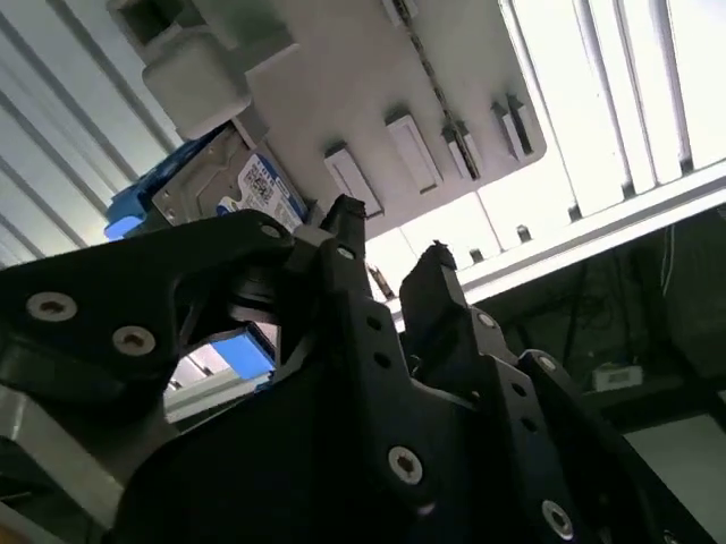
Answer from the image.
### which one is more distant point (313,300) or the disk @ (221,187)
The disk @ (221,187)

### Nearer to camera: point (563,201), or point (200,161)?
Point (200,161)

### How far does the camera sit from point (681,290)? A rough figure will do.
1.34 m

### If you measured from the camera, would point (57,71) or point (225,144) be closer?
Point (225,144)

### Where along the depth axis is point (84,282), counting from the camera? A rough figure will do.
0.07 m

### Give me the direct distance from point (563,201) to point (200,161). A rough figure will do.
0.26 m

